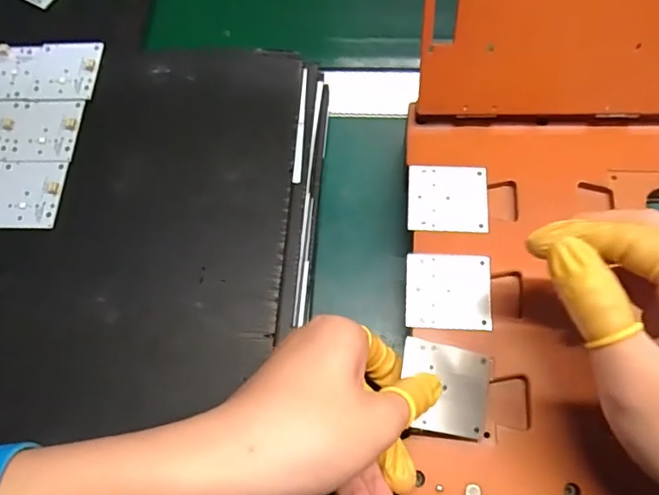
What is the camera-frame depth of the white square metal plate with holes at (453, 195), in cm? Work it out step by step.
Opposite edges: (407, 199), (487, 199)
Actual size across the line of sight: about 4.9 cm
Apparent size = 487 - 407 = 80 px
Focal length: about 500 px
Distance = focal length * actual size / apparent size = 500 * 4.9 / 80 = 30.6 cm
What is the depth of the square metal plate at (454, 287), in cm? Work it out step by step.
Opposite edges: (406, 292), (490, 292)
Actual size across the line of sight: about 4.9 cm
Apparent size = 490 - 406 = 84 px
Distance = focal length * actual size / apparent size = 500 * 4.9 / 84 = 29.2 cm
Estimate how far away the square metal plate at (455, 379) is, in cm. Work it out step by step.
Opposite edges: (445, 345), (446, 435)
Actual size across the line of sight: about 4.7 cm
Apparent size = sqrt((446 - 445)^2 + (435 - 345)^2) = 90 px
Distance = focal length * actual size / apparent size = 500 * 4.7 / 90 = 26.1 cm
